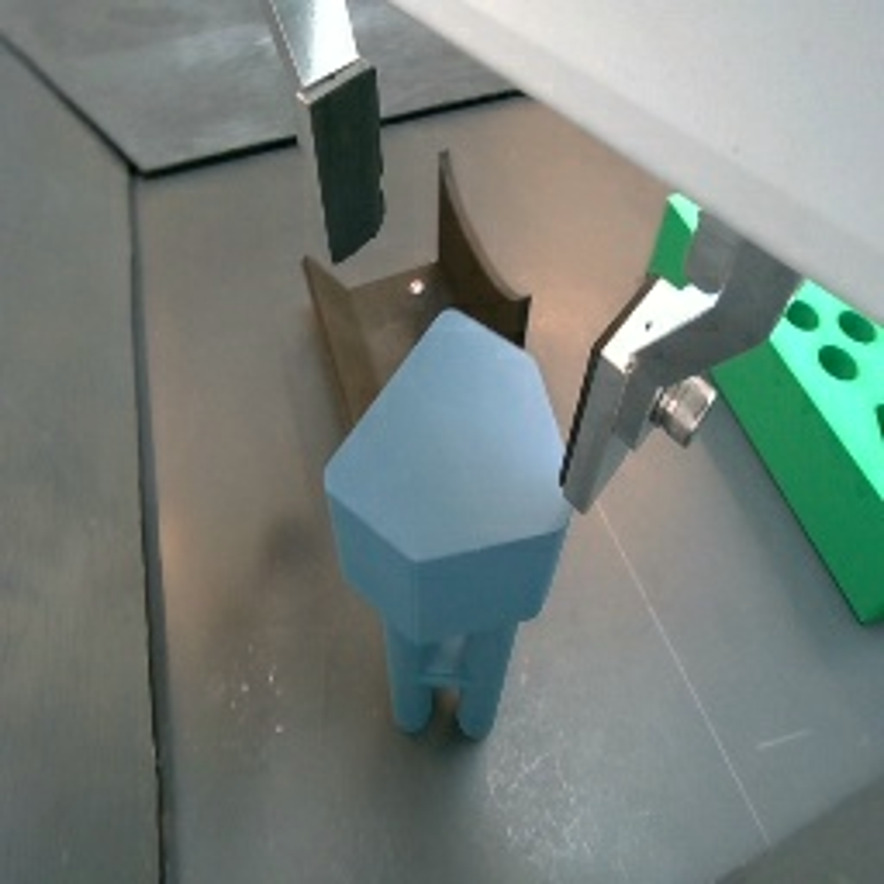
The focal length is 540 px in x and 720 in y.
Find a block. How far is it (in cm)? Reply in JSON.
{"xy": [450, 512], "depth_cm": 13.6}
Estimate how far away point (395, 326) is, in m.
0.376
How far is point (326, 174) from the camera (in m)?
0.143
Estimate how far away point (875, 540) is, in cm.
26.8
